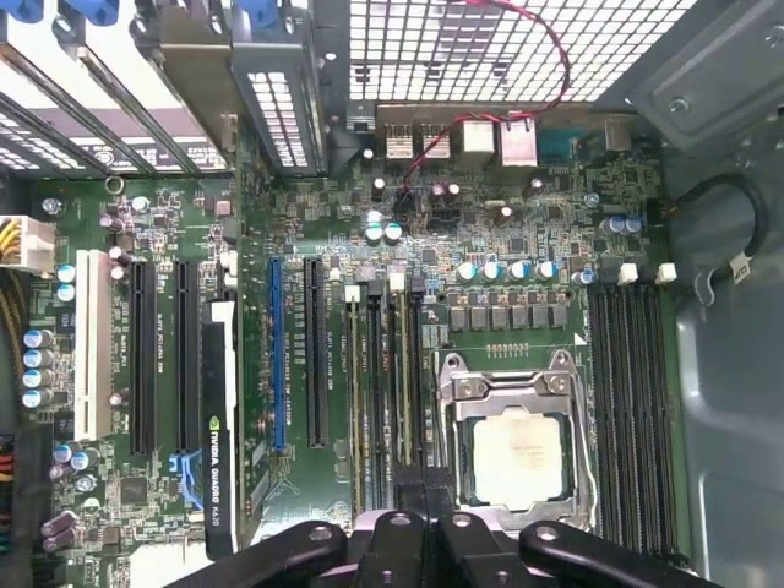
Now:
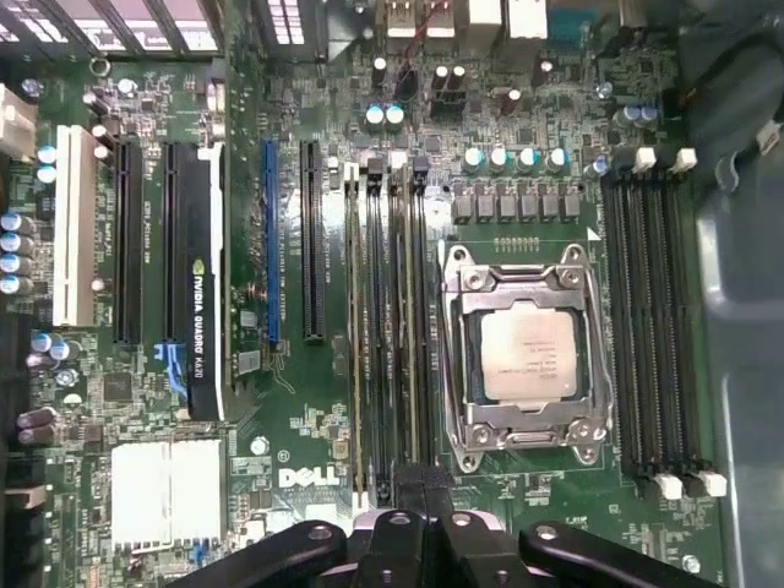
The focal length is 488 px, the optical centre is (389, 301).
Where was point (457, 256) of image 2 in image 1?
[451, 363]
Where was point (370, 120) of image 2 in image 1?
[370, 237]
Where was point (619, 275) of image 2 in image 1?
[603, 379]
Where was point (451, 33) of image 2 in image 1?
[447, 154]
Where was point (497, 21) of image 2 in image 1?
[490, 149]
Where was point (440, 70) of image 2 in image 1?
[436, 189]
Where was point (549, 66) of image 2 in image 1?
[539, 183]
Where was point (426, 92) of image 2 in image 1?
[423, 204]
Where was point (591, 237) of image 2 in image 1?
[577, 341]
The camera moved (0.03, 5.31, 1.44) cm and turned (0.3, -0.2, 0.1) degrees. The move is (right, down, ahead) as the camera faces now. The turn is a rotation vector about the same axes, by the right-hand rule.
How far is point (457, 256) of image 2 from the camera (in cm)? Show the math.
Match in image 1: (451, 363)
Lens distortion: small
With the camera's turn undone = (451, 363) rotated by (-0.3, 0.2, -0.1) degrees = (453, 366)
Disparity in y = 366 - 256 = 110 px
Pixels from centre = 366 - 301 = 65 px
Depth = (focal length · move down - pixels from centre · move ahead) / disparity = (488 · 5.31 - 65 · 1.44) / 110 = (2591.28 - 93.6) / 110 = 2497.68 / 110 = 22.7 cm
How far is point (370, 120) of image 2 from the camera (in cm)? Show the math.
Match in image 1: (370, 237)
Lens distortion: small
With the camera's turn undone = (370, 237) rotated by (-0.3, 0.2, -0.1) degrees = (372, 240)
Disparity in y = 240 - 120 = 120 px
Pixels from centre = 240 - 301 = -61 px
Depth = (focal length · move down - pixels from centre · move ahead) / disparity = (488 · 5.31 - (-61) · 1.44) / 120 = (2591.28 - (-87.84)) / 120 = 2679.12 / 120 = 22.3 cm
